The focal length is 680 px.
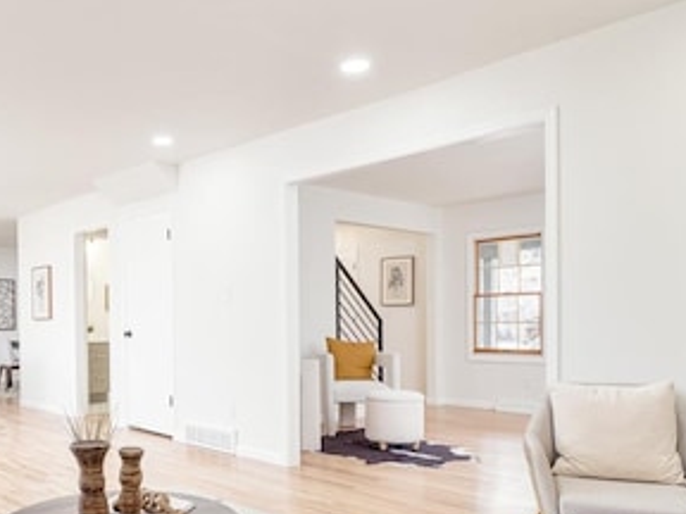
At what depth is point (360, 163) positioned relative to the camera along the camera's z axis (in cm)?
471

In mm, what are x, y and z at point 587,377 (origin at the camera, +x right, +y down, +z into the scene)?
(1161, 614, 3630)

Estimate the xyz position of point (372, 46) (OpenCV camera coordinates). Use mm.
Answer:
(113, -1064, 3724)

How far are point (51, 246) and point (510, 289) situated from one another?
5.39 meters

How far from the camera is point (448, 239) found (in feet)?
28.5

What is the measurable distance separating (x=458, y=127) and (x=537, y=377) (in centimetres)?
448

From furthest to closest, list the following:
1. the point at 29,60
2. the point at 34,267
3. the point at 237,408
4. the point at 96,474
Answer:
the point at 34,267 > the point at 237,408 > the point at 29,60 > the point at 96,474

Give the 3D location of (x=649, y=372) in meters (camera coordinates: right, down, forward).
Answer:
(1.37, 0.56, 3.48)

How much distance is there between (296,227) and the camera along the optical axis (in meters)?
5.16

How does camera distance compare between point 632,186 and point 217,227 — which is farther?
point 217,227

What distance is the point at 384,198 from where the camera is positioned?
777 centimetres

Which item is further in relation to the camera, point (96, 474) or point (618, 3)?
point (618, 3)

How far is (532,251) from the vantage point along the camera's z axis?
8266mm

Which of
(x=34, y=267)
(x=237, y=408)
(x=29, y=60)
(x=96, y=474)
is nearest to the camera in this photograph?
(x=96, y=474)

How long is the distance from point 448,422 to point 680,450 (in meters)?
4.04

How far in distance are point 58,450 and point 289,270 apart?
2.49 meters

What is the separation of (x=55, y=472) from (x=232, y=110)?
2.84m

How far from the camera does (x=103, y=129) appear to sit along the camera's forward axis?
4815mm

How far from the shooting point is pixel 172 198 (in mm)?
6045

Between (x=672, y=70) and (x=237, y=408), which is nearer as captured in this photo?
(x=672, y=70)

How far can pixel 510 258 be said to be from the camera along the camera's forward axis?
838 cm

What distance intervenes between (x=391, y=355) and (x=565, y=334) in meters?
3.48

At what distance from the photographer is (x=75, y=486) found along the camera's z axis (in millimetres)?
4097
